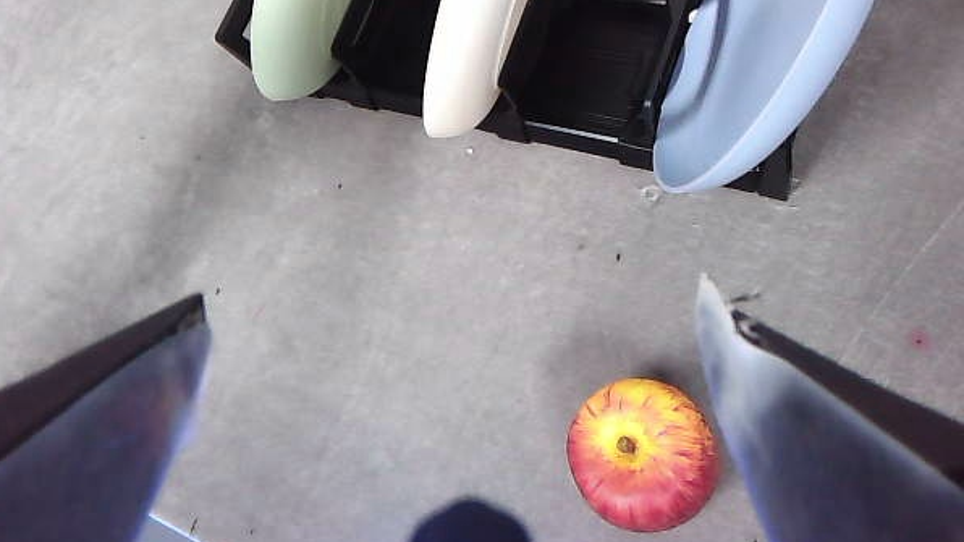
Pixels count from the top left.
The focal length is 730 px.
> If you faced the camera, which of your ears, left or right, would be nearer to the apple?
left
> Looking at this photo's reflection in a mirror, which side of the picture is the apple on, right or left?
left
